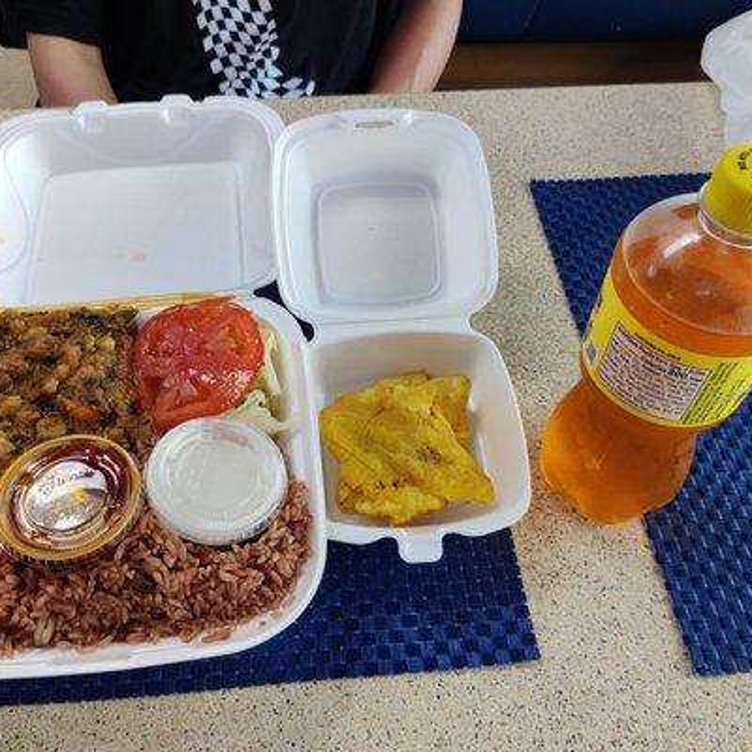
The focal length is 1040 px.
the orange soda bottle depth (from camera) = 36.8 centimetres
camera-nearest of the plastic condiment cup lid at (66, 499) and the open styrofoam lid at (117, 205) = the plastic condiment cup lid
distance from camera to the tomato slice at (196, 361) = 45.9 centimetres
